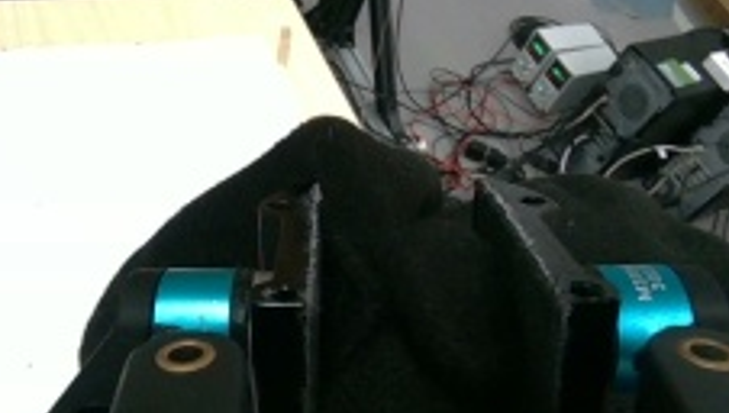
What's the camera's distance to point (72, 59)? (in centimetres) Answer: 66.7 cm
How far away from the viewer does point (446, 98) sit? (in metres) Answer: 1.866 m
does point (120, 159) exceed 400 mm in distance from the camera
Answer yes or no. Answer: Yes
